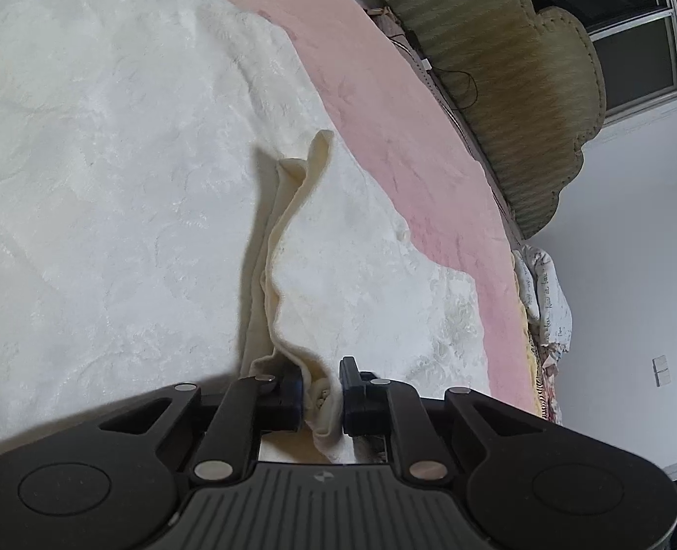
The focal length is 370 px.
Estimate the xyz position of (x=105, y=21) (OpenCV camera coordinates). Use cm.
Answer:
(-9.5, -10.7, 10.2)

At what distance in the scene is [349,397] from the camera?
103 millimetres

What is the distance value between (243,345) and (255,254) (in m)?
0.037

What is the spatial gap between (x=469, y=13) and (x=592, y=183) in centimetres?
139.3

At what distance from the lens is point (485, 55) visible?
125.1 centimetres

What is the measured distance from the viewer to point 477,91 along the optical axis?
1.408 metres

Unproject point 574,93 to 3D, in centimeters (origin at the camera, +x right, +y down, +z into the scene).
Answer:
(115.5, -87.7, 134.6)

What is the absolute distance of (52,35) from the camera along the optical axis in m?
0.081

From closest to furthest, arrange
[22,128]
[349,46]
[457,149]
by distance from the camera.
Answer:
[22,128] < [349,46] < [457,149]

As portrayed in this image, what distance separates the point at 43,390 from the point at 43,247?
38mm

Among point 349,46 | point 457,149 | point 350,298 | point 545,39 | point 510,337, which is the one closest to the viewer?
point 350,298

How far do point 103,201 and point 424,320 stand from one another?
20.2cm

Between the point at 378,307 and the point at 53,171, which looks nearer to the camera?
the point at 53,171

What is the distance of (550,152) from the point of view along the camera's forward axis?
1673 mm

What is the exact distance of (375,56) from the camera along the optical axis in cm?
43.1

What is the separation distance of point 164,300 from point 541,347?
4.232 ft

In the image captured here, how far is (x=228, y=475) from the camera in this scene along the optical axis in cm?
5.9

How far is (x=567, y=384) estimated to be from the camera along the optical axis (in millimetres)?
1742

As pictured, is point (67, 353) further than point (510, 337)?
No

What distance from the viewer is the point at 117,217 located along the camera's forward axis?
97mm

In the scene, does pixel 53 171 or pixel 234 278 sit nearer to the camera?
pixel 53 171

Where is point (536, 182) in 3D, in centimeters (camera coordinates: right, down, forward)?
(115.6, -53.8, 186.6)

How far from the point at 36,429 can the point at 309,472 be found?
0.232 feet
